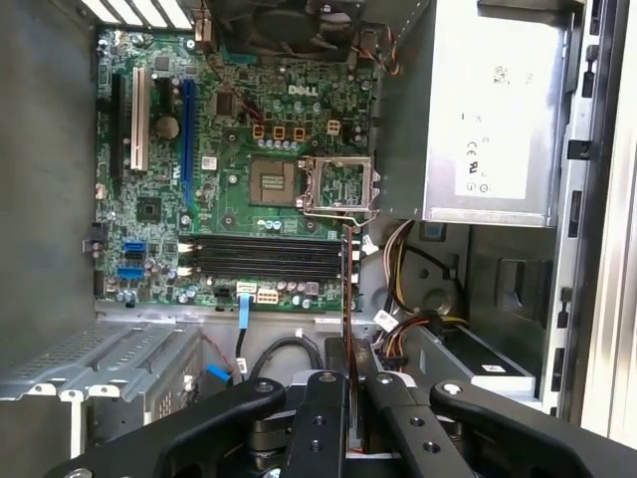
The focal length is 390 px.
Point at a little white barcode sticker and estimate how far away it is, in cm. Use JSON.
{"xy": [209, 161], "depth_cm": 35.8}
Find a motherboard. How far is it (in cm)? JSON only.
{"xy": [222, 146], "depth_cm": 35.7}
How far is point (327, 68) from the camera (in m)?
0.357
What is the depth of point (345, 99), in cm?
36.0
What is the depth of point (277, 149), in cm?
36.0
